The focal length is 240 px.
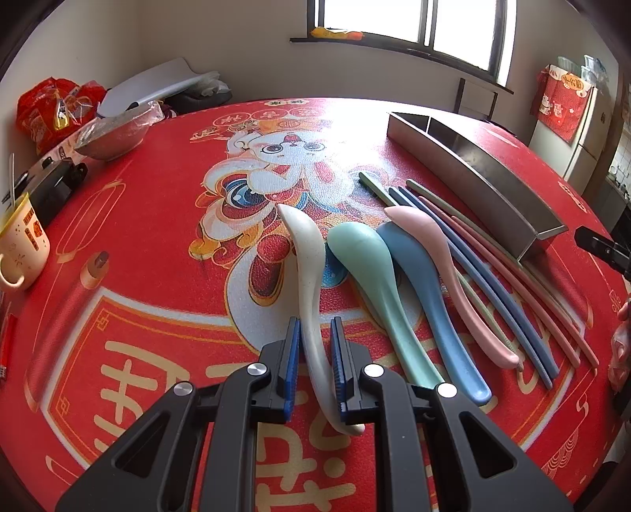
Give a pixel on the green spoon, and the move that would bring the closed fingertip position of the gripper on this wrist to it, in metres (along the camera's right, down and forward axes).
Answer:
[367,268], offset (0.032, -0.031, 0.012)

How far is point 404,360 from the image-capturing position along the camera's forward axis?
0.375 feet

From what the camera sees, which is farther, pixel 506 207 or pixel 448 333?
pixel 506 207

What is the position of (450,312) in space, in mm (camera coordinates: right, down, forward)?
(89, 32, 137)

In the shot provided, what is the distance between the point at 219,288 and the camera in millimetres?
148

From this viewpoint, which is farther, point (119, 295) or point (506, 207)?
point (506, 207)

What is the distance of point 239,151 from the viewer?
28.0 centimetres

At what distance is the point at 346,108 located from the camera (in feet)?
1.408

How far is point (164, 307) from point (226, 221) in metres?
0.087

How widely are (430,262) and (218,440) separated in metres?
0.145

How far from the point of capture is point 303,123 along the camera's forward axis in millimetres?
349

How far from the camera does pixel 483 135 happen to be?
42.9 centimetres

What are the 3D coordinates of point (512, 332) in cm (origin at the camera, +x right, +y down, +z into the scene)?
(14.2, 5.0, 12.5)

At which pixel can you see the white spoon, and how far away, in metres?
[305,251], 0.133 metres

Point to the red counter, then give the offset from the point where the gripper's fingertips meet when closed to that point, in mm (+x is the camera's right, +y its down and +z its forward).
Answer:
(158, 220), offset (-146, -74, 63)

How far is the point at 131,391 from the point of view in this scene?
9.8 centimetres

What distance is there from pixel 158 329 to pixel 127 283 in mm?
57

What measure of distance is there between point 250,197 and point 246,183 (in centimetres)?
2.7

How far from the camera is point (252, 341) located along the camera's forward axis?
0.415 feet

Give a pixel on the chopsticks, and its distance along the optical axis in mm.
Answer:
(488, 275), 151 mm
